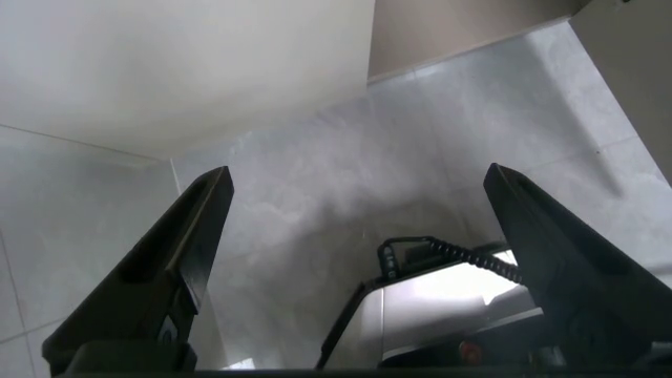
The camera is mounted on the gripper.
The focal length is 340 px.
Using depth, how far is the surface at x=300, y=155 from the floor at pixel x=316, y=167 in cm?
4.2 cm.
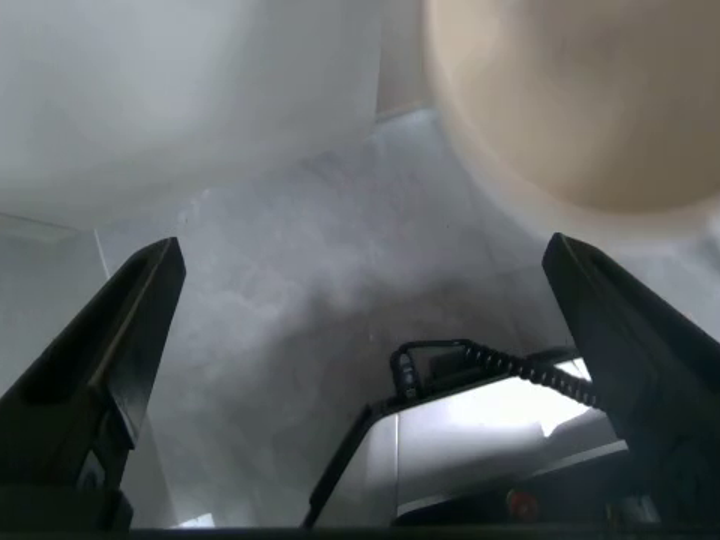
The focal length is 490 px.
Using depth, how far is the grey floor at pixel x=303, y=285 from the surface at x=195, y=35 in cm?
45.6 cm.
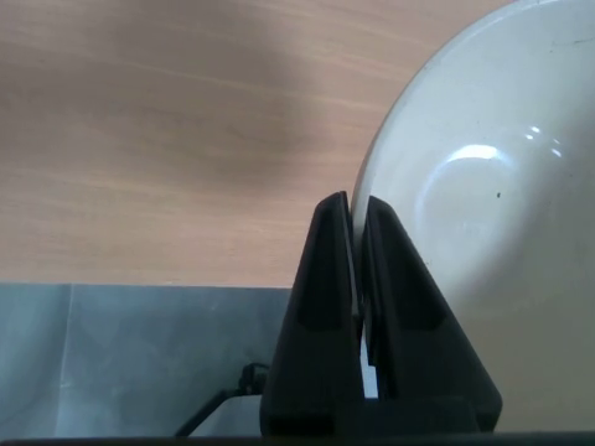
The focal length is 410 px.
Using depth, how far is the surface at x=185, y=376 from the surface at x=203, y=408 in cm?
8.8 cm.
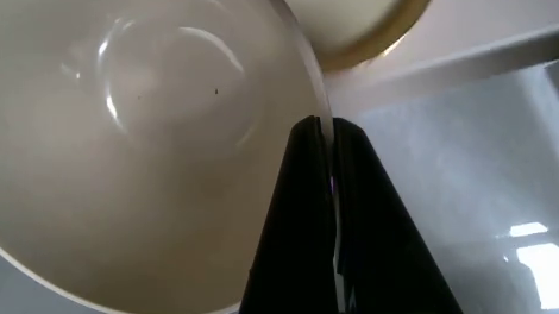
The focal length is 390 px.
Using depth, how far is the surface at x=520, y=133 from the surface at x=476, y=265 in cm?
22.2 cm.
